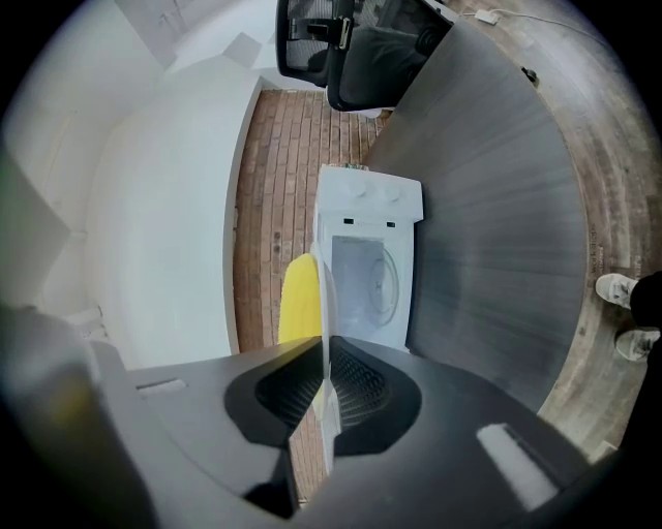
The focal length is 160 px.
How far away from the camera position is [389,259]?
1.365ft

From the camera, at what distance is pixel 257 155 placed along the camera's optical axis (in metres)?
0.739

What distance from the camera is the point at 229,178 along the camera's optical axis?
1.990ft

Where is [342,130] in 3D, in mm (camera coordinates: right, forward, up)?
(70, 791, 812)

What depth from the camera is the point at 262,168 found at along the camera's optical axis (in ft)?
2.456

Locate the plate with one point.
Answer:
[327, 309]

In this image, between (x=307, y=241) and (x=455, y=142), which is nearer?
(x=455, y=142)

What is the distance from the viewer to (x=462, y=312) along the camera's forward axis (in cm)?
23.0

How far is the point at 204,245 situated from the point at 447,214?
2.934ft

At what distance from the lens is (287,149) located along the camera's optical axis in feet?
2.491

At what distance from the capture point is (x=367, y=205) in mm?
304

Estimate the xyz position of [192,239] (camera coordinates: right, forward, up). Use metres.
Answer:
(-0.659, 0.597, 0.112)

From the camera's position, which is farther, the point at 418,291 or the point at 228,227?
the point at 228,227

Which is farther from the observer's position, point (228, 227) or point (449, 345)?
point (228, 227)

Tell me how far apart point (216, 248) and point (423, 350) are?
849mm

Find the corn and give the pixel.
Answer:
[301,301]

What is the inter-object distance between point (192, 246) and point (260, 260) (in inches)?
13.49

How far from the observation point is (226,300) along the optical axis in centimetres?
65.1

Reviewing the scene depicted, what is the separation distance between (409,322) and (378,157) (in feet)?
2.092
